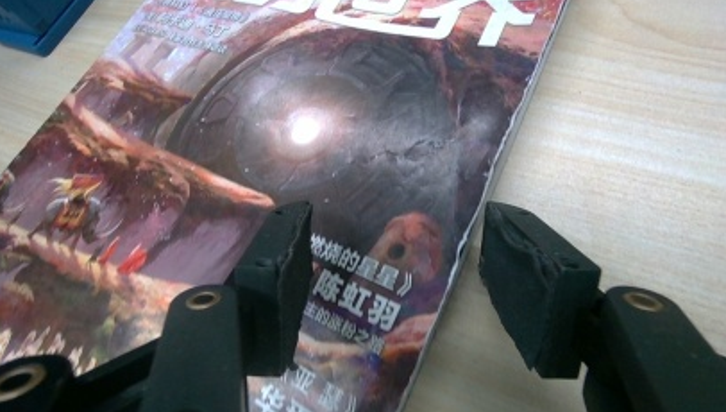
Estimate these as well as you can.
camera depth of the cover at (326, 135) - 12.6 centimetres
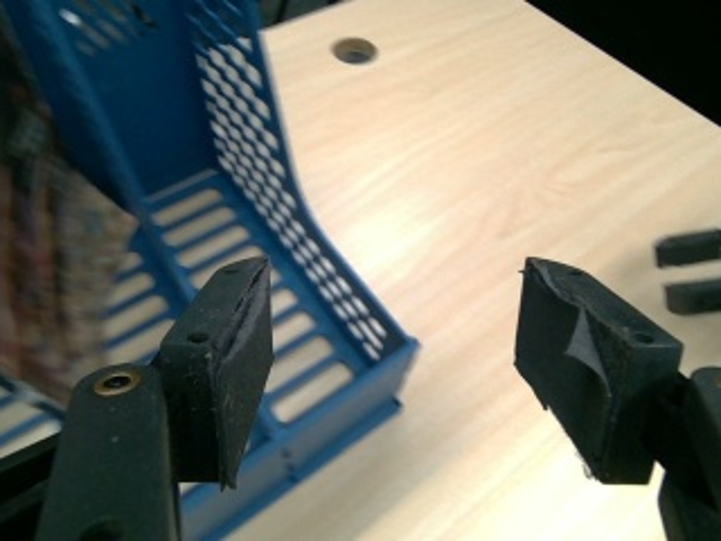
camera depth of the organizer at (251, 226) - 40.2 centimetres
